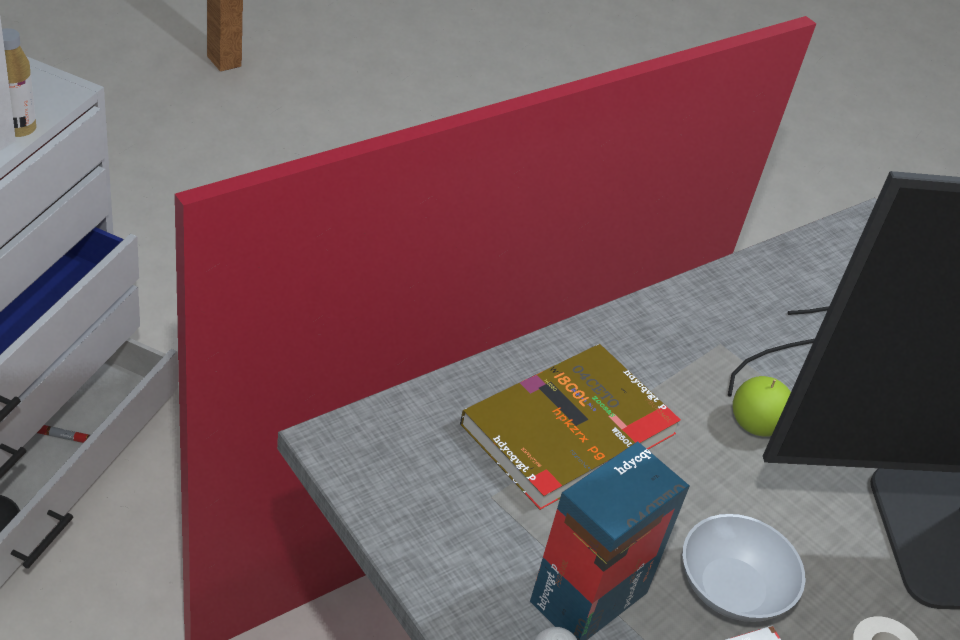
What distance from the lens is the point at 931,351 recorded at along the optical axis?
1119 millimetres

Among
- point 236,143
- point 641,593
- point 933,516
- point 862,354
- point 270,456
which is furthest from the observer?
point 236,143

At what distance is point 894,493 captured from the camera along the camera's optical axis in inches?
52.70

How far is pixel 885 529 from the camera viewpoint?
51.67 inches

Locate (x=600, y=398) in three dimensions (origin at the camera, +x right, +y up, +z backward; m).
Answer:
(0.124, -0.081, -1.359)

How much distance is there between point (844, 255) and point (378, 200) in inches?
23.23

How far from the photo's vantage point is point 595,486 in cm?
109.3

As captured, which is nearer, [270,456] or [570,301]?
[270,456]

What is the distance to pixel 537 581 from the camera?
1.169 m

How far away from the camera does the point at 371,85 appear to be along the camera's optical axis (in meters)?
2.922

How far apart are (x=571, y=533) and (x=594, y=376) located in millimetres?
310

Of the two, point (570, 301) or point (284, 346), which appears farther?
point (570, 301)

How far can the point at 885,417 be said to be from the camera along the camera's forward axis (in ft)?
3.858

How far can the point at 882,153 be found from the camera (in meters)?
3.016

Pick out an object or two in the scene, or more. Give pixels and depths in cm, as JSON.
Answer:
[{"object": "bowl", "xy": [743, 567], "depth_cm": 125.1}]

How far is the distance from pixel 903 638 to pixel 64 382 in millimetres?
1276

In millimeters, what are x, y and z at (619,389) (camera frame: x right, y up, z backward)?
(145, -72, -1372)

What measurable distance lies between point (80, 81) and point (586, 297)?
0.777 metres
